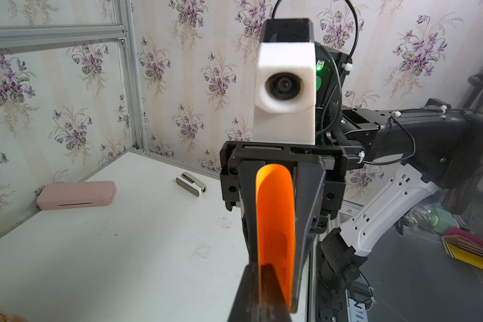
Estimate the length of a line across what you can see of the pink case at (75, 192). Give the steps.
Actual size ≈ 6.9 cm
Edges: (75, 182), (76, 207)
Size in pixels = sqrt((76 - 75)^2 + (207 - 182)^2) = 25 px
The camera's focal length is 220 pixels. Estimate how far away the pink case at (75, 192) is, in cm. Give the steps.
Distance = focal length * actual size / size in pixels = 220 * 6.9 / 25 = 60.7 cm
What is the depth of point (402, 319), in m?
0.505
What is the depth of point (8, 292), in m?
0.410
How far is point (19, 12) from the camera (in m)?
0.461
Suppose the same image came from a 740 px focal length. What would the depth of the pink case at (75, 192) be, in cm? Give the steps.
Distance = focal length * actual size / size in pixels = 740 * 6.9 / 25 = 204.2 cm
